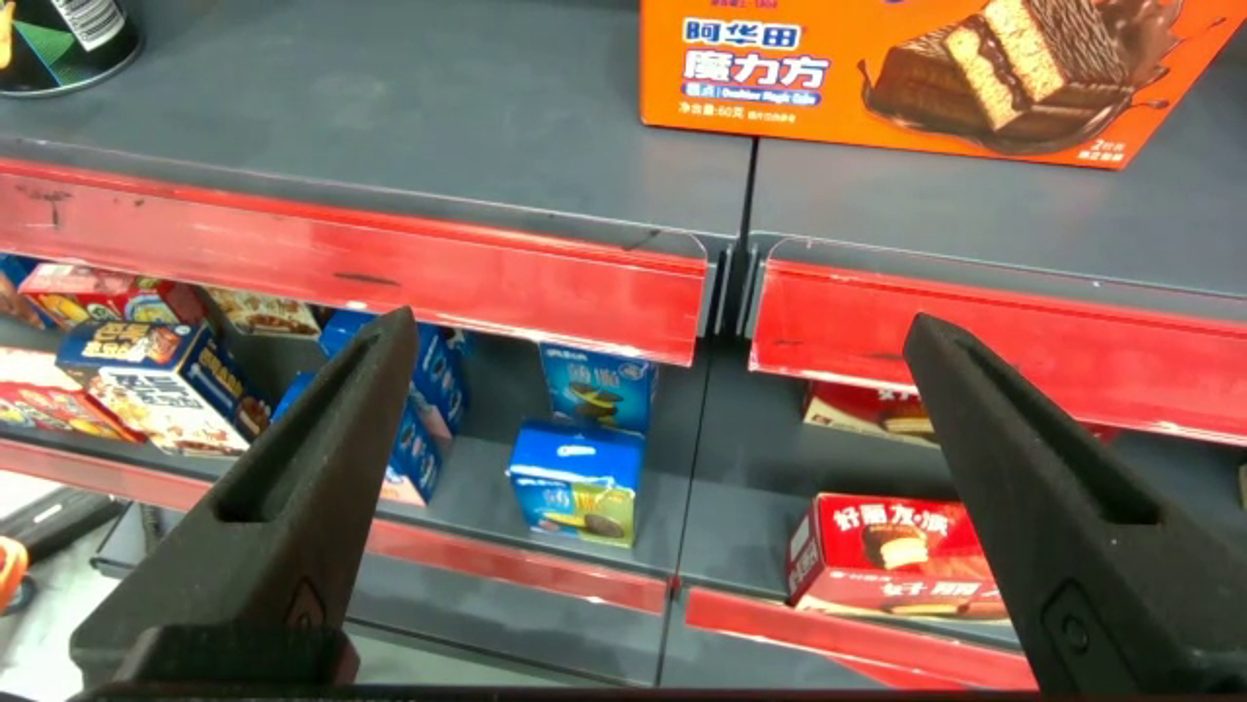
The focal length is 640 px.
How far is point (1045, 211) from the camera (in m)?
0.216
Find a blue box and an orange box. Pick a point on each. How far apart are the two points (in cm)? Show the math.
Blue box: at (573, 470), depth: about 47.8 cm
Orange box: at (1045, 80), depth: about 20.5 cm
Offset across the image: about 24.9 cm
Depth offset = 47.8 - 20.5 = 27.3 cm
Distance = sqrt(offset across the image^2 + depth offset^2) = sqrt(24.9^2 + 27.3^2) = 36.9 cm
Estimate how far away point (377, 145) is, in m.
0.250
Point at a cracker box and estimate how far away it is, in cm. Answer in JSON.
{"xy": [885, 552], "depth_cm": 45.2}
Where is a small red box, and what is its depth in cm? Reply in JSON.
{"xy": [80, 293], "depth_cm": 58.1}
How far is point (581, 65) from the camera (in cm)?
27.4
